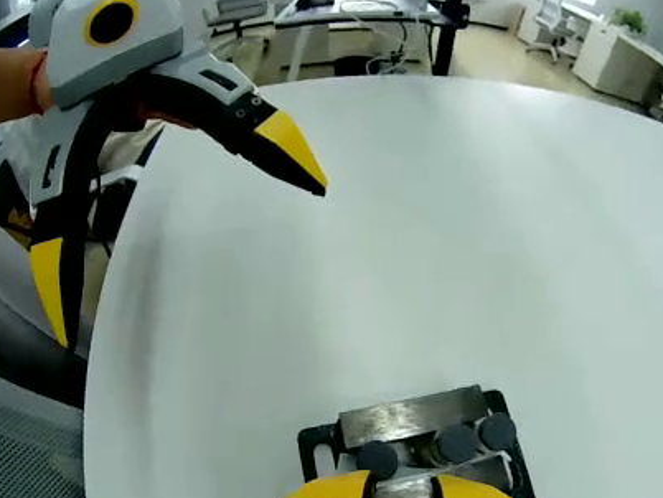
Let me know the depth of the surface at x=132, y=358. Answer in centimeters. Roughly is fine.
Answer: About 24 cm.
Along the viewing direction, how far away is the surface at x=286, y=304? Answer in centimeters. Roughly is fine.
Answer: About 26 cm.
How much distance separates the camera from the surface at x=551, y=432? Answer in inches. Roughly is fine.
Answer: About 7 in.
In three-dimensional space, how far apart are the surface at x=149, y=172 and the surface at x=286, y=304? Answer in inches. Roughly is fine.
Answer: About 11 in.
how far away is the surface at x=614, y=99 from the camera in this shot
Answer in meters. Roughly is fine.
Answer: About 2.20 m.
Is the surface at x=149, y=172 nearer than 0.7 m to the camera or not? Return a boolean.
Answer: True
